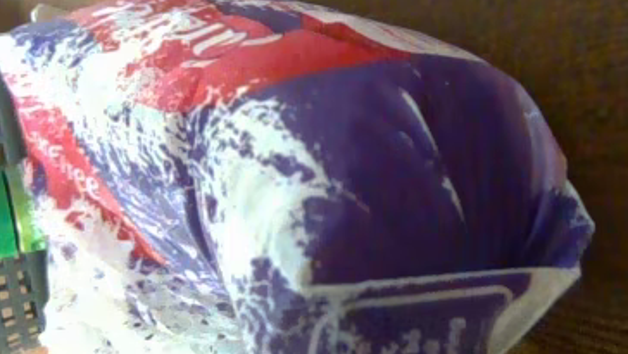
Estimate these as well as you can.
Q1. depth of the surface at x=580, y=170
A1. 0.084 meters

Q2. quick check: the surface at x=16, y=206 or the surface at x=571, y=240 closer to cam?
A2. The surface at x=571, y=240

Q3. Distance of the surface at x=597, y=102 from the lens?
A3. 0.080 meters

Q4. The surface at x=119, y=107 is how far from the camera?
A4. 0.088 meters

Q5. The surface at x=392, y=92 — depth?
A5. 0.061 meters

